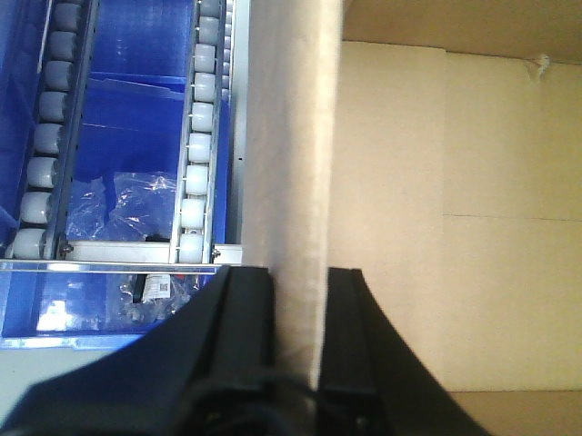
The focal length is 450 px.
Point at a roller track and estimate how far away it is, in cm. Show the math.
Pixel: (193, 136)
Edges: (183, 129), (218, 133)
Span in pixels = sqrt((218 - 183)^2 + (133 - 129)^2) = 35 px
Actual span ≈ 3.7 cm
Depth = focal length * actual span / span in pixels = 450 * 3.7 / 35 = 47.6 cm
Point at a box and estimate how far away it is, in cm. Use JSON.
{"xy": [291, 136], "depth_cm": 9.7}
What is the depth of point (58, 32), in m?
0.51
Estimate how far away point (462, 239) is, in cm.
33.5
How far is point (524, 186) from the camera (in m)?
0.35
